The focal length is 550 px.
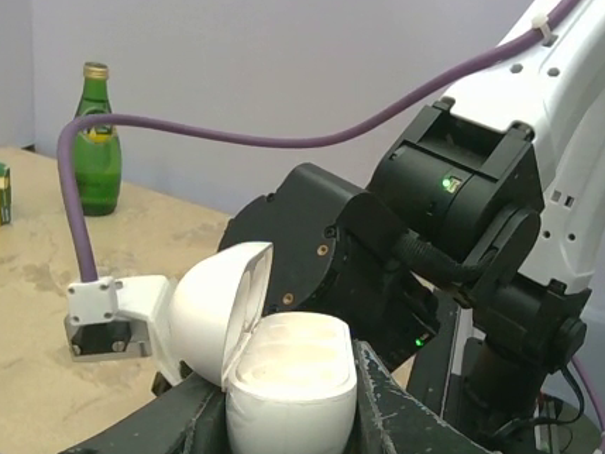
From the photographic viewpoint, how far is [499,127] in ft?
0.865

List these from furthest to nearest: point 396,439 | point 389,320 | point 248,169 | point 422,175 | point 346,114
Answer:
point 248,169 → point 346,114 → point 422,175 → point 389,320 → point 396,439

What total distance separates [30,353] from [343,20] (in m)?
0.532

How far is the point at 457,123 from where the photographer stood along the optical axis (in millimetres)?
278

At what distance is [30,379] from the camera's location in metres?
0.437

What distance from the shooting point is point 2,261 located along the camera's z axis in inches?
23.15

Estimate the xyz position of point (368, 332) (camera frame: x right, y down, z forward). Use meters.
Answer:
(0.028, 0.045, 0.231)

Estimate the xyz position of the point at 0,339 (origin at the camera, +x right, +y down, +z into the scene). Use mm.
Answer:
(-259, 97, 476)

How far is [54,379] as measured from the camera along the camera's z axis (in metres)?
0.442

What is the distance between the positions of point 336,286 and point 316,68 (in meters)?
0.597

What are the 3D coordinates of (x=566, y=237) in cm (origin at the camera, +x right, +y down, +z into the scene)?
(19.9, 0.8, 40.4)

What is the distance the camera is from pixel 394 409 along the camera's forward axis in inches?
3.61

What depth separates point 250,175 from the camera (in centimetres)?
83.7

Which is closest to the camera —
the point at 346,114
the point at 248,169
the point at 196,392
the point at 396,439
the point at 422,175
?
the point at 396,439

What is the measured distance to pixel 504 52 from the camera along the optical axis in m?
0.285

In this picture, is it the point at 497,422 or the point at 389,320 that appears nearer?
the point at 389,320

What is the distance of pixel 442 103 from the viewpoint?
286 mm

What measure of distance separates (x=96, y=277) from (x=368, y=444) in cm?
20.4

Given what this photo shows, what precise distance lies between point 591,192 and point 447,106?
178 mm

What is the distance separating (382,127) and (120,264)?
0.377 meters

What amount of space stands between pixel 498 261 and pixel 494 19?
50.6 centimetres

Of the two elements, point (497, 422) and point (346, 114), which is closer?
point (497, 422)

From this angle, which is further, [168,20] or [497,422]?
[168,20]
